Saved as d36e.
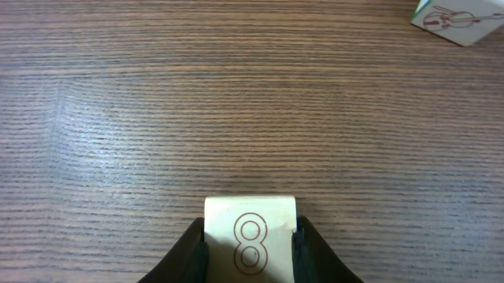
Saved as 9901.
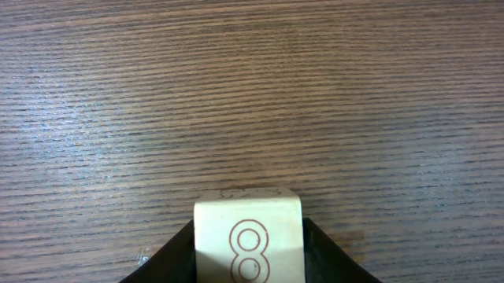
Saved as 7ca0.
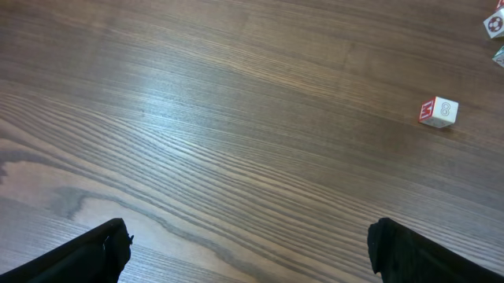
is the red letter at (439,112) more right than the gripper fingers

yep

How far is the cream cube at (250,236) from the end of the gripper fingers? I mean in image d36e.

1.3 centimeters

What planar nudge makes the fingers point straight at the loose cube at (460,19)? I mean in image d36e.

right: 9.6 centimeters, up: 7.2 centimeters

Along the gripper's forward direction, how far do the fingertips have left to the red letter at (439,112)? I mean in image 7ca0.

24.6 centimeters

